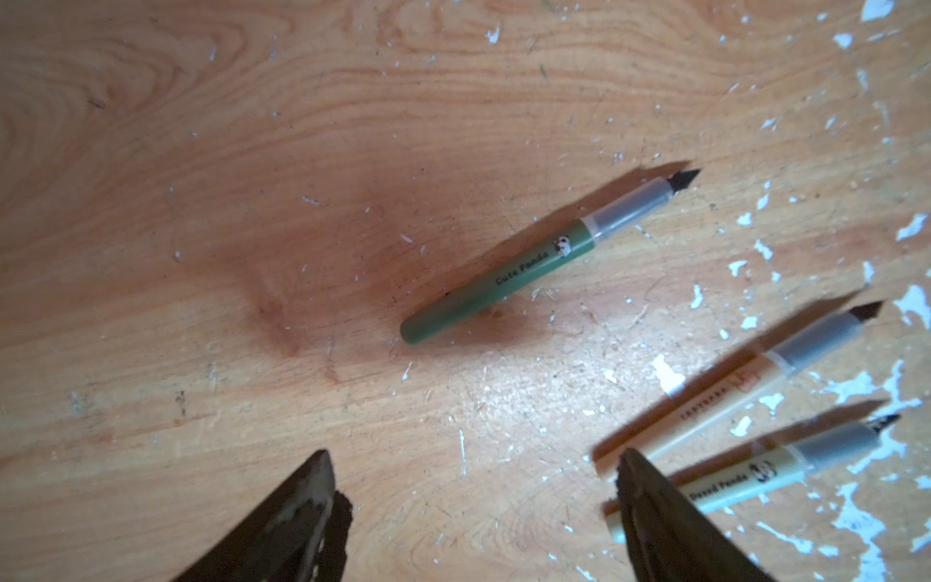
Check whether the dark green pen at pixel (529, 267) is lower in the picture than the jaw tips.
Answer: No
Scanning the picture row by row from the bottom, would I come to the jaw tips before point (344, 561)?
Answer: No
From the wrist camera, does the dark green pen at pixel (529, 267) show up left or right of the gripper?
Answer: Right
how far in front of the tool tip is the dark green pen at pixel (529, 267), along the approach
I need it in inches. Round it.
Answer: 2 inches
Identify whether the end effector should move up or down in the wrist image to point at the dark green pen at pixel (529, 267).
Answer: Up
